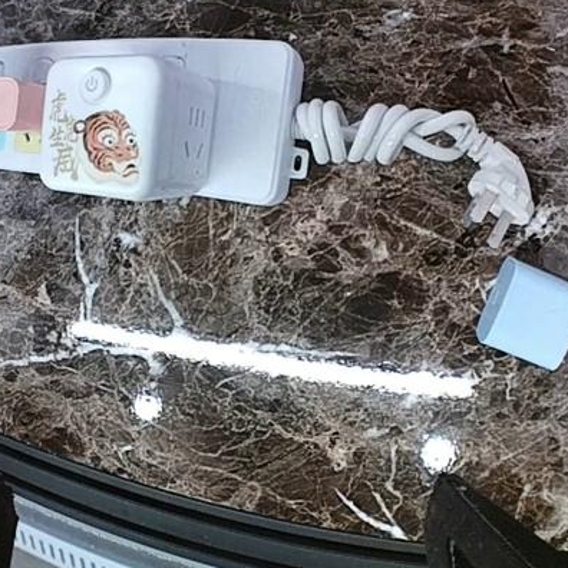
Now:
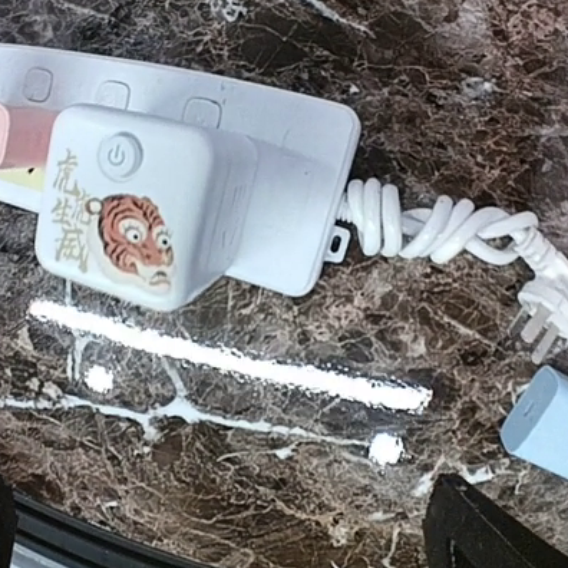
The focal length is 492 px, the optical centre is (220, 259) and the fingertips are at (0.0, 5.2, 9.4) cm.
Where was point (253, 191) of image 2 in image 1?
[215, 121]
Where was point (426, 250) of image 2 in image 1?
[368, 150]
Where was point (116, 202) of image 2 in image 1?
[95, 119]
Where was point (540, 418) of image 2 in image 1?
[503, 300]
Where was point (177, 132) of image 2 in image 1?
[133, 60]
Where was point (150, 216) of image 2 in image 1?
[119, 124]
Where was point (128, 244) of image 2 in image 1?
[105, 149]
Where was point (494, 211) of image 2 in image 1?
[425, 111]
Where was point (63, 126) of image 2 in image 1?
[54, 74]
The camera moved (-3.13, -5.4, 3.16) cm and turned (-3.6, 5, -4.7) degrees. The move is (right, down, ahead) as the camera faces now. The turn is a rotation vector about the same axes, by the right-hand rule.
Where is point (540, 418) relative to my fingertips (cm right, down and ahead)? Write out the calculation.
Same point in image 1: (503, 300)
Lens distortion: too large to triangulate
Depth ≈ 17.6 cm
Right of the camera ≈ 14.0 cm
Down from the camera ≈ 6.9 cm
Offset = (right, down, depth) − fingertips = (14.0, 6.9, 17.6) − (0.0, 5.2, 9.4) = (14.0, 1.7, 8.2) cm
If I closed now, would that point be between the fingertips? no
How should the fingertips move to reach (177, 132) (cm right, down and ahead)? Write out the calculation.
Same point in image 1: (133, 60)
Lens distortion: too large to triangulate
Depth ≈ 13.6 cm
Right of the camera = (x − centre x) × depth / focal length = (177 − 220) × 13.6 / 492 = -1.2 cm
Down from the camera = (y − centre y) × depth / focal length = (132 − 259) × 13.6 / 492 = -3.5 cm
Offset = (right, down, depth) − fingertips = (-1.2, -3.5, 13.6) − (0.0, 5.2, 9.4) = (-1.2, -8.7, 4.2) cm
If I closed now, would that point be between the fingertips? no
